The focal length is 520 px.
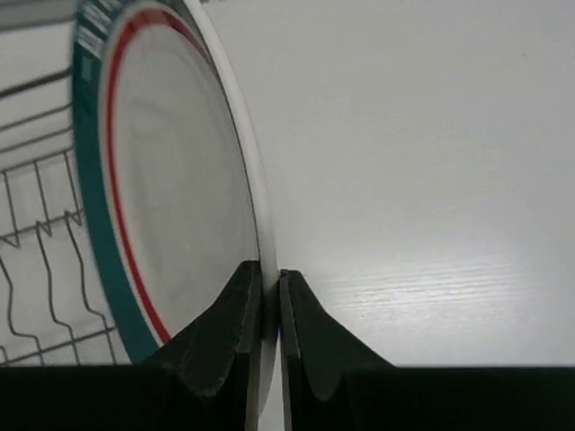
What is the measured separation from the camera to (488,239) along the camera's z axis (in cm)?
46.2

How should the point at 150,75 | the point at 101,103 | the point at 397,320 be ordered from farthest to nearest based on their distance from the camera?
the point at 397,320 > the point at 101,103 > the point at 150,75

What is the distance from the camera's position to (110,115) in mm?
232

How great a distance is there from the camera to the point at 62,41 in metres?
0.51

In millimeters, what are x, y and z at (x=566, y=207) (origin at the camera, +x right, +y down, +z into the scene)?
(251, -8, 465)

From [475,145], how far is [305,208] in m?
0.17

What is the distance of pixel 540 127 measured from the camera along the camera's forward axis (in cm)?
48.0

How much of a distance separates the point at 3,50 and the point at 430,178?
444 mm

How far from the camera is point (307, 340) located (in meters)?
0.09

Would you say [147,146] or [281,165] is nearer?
[147,146]

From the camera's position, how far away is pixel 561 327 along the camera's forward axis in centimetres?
44.7

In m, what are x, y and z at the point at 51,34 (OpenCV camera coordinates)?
(-0.240, -0.184, 0.511)

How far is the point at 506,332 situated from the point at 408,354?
0.285 ft

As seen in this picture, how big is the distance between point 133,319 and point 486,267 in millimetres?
328

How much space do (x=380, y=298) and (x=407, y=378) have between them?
432mm

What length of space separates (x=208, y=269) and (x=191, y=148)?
48mm

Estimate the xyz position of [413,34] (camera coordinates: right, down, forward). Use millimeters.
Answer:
(123, -177, 500)

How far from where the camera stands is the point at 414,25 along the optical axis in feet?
1.65

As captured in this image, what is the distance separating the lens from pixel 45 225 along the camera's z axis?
1.561 feet

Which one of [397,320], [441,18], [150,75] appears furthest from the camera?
[441,18]

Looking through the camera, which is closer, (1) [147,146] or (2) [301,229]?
(1) [147,146]

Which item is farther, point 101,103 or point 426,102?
point 426,102

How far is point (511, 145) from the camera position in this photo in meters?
0.48
